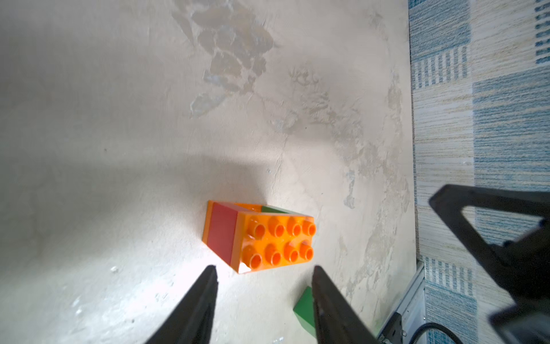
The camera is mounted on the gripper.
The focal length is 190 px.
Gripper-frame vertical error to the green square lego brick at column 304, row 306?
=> 0.132 m down
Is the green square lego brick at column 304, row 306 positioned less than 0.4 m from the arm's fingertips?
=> yes
